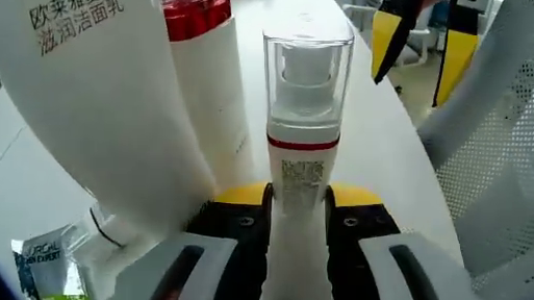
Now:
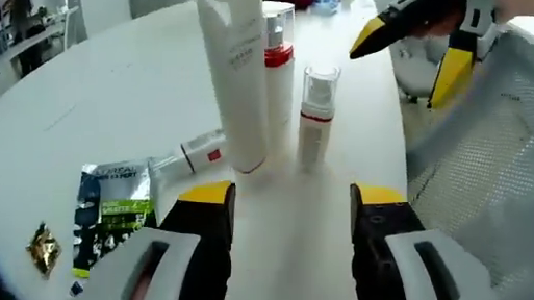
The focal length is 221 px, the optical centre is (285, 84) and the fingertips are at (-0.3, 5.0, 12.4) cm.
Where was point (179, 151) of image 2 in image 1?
[91, 225]
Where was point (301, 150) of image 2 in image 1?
[281, 194]
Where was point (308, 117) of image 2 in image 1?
[293, 146]
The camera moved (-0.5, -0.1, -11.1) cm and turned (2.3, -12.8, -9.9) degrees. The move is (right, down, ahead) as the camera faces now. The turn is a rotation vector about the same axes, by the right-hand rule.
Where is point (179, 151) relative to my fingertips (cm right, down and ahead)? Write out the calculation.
Same point in image 1: (91, 225)
Lens distortion: too large to triangulate
Estimated depth ≈ 21.3 cm
Right of the camera ≈ -11.6 cm
Down from the camera ≈ 7.2 cm
Offset = (right, down, depth) − fingertips = (-11.6, 7.2, 21.3) − (-0.3, 5.0, 12.4) = (-11.3, 2.2, 8.9) cm
Would the fingertips close on that exact spot? no
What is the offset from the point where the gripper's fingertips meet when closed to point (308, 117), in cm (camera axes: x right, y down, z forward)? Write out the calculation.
Same point in image 1: (293, 146)
Lens distortion: small
Without the rotation = (293, 146) rotated by (-2.3, 12.8, 9.9) degrees = (332, 162)
Shift in y = 162 − 117 = 45 px
Pixels from centre = 162 − 84 = 78 px
Depth = (focal length × move down − pixels from centre × move ahead) ÷ shift = (221 × (-0.1) − 78 × (-11.1)) ÷ 45 = (-22.1 − (-865.8)) ÷ 45 = 843.7 ÷ 45 = 18.7 cm
Right of the camera = (x − centre x) × depth ÷ focal length = (308 − 285) × 18.7 ÷ 221 = 1.9 cm
Down from the camera = (y − centre y) × depth ÷ focal length = (117 − 84) × 18.7 ÷ 221 = 2.8 cm
Offset = (right, down, depth) − fingertips = (1.9, 2.8, 18.7) − (-0.3, 5.0, 12.4) = (2.2, -2.2, 6.3) cm
Would the fingertips close on that exact spot? no
